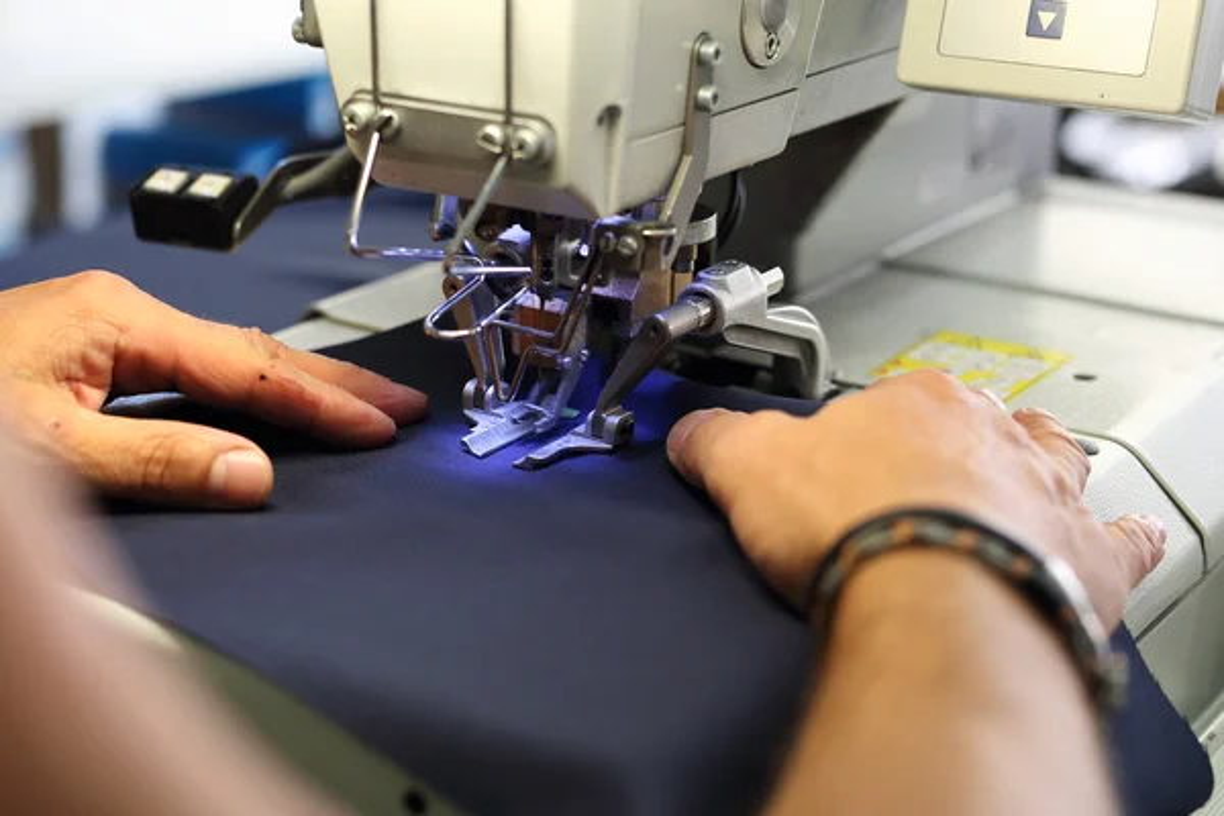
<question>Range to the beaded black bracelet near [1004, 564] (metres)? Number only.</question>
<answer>0.471</answer>
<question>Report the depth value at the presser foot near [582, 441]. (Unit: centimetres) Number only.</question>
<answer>58.0</answer>
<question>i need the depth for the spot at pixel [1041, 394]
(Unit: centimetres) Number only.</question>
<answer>65.8</answer>
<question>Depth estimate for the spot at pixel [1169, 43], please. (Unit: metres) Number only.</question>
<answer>0.598</answer>
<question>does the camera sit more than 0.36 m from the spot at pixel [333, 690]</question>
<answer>Yep.</answer>
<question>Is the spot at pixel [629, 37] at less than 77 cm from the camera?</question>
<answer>Yep.</answer>
